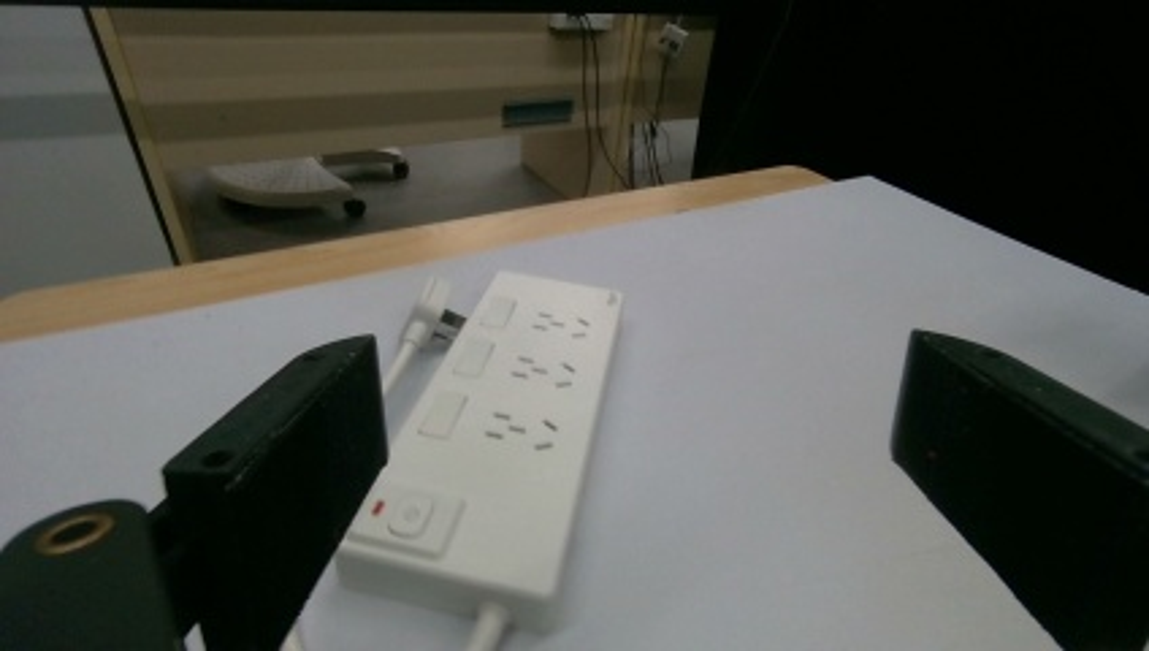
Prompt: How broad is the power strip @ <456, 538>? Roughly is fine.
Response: 86 millimetres

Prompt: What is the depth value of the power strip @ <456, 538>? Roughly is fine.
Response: 225 millimetres

